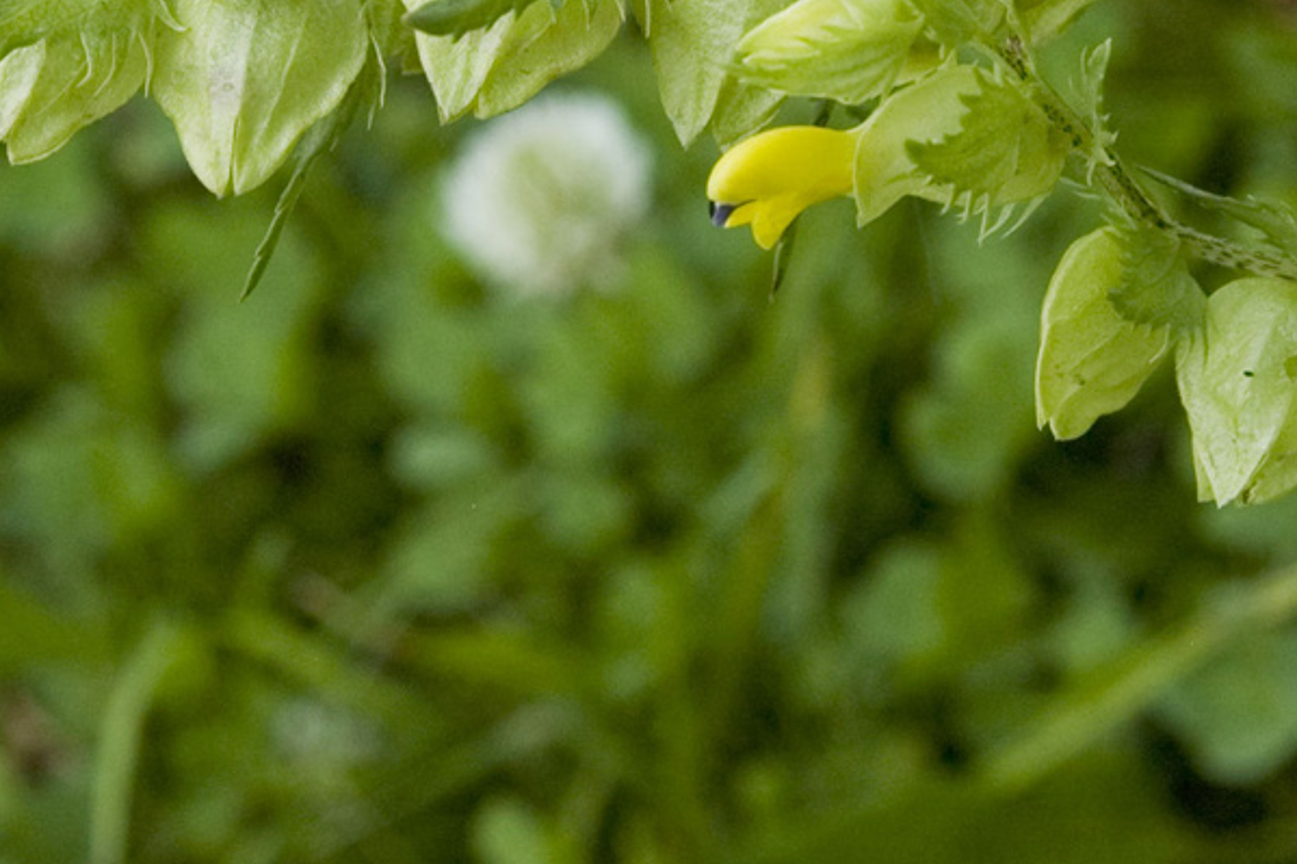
Depth reading at point (1276,85)?
Options: 31.7 centimetres | 16.6 centimetres
=> 31.7 centimetres
Estimate the camera's range to the white clover flower at (548,193).
Options: 67.9 centimetres | 33.5 centimetres
=> 33.5 centimetres
Where along the depth axis is point (826,332), counting from the camera?
Options: 69.1 centimetres | 31.5 centimetres
=> 31.5 centimetres
how far away is the white clover flower at (548,193) from point (1276,85)
Options: 10.8 centimetres | 4.3 centimetres | 2.8 centimetres | 6.8 centimetres
=> 6.8 centimetres
Depth estimate for point (960,55), please.
Options: 33.7 centimetres | 16.1 centimetres | 7.7 centimetres
=> 16.1 centimetres
What depth would a depth sensor at the camera report for point (503,429)?
Options: 19.3 centimetres | 33.2 centimetres
=> 33.2 centimetres
What's the spatial distance between point (503,429) and point (960,55)?
Options: 34.0 centimetres | 17.6 centimetres
=> 17.6 centimetres
